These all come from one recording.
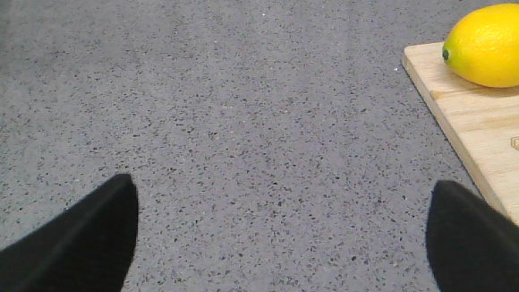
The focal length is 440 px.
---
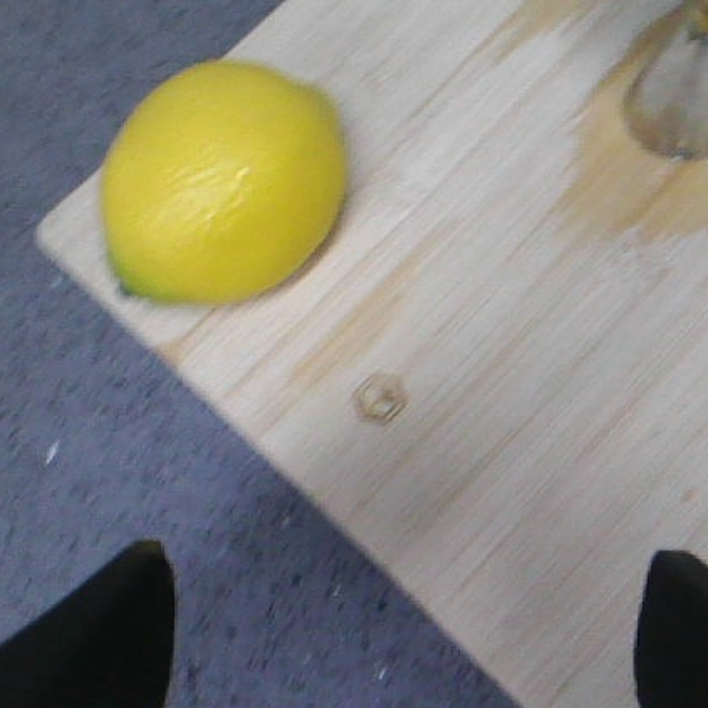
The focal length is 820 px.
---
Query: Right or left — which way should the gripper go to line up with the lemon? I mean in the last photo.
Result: left
